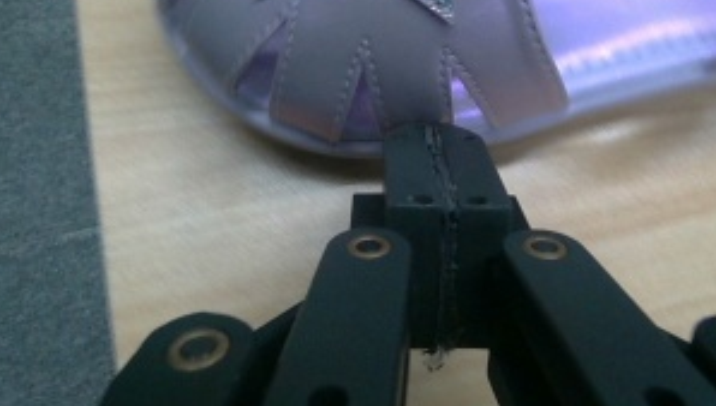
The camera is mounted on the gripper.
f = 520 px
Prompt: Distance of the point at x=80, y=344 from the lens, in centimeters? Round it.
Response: 72

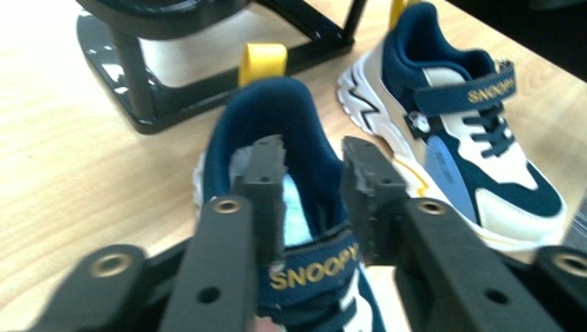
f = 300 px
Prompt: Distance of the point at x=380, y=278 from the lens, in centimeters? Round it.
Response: 21

